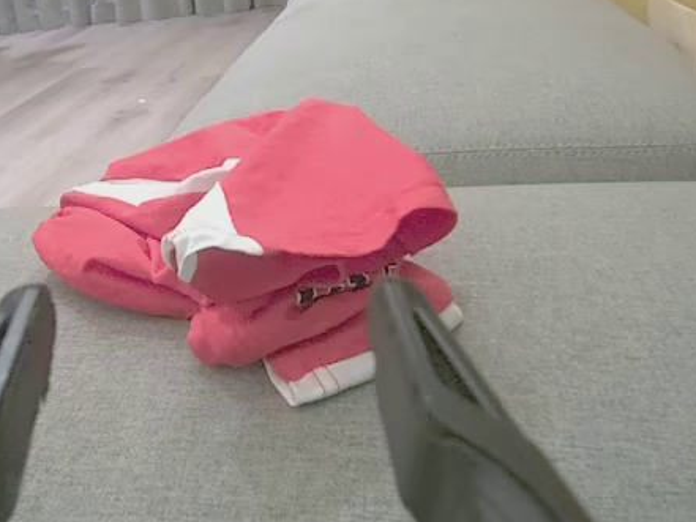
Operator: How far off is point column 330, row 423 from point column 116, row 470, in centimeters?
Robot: 7.8 centimeters
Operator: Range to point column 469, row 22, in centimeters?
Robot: 101.7 centimeters
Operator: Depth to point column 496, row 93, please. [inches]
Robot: 29.5 inches
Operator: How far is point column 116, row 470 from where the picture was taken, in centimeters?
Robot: 26.7 centimeters
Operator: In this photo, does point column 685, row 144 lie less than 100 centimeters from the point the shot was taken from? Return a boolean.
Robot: true
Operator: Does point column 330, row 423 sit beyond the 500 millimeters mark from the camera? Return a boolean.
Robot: false
